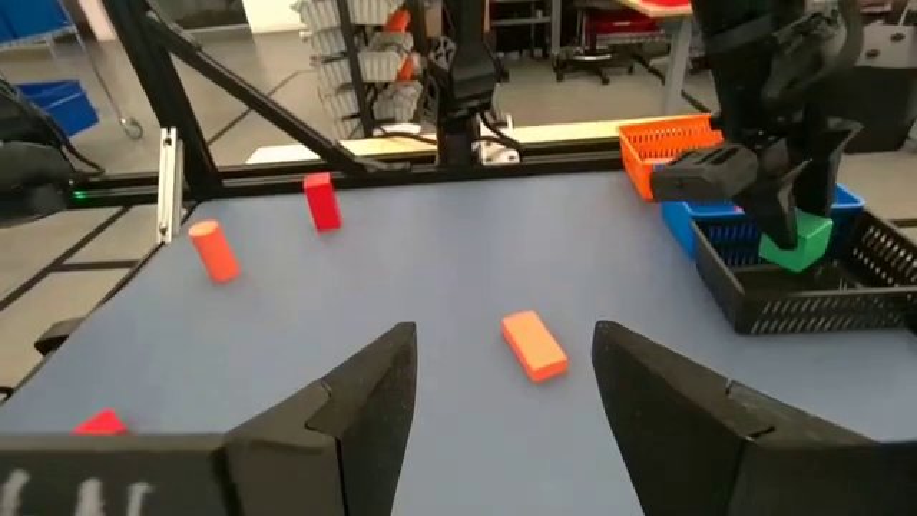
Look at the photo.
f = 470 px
Which way should the black tray at column 848, row 300 slide to get farther from the centre of the photo, left or right?
Right
If you swept your gaze across the photo from one side edge to the other, which edge, right or left, should you start from to reach the green block at column 813, row 227 as early as possible?
Right
Which sideways direction, right or left, would not bring the gripper nearer to the green block at column 813, row 227 as the camera sees it?
Left
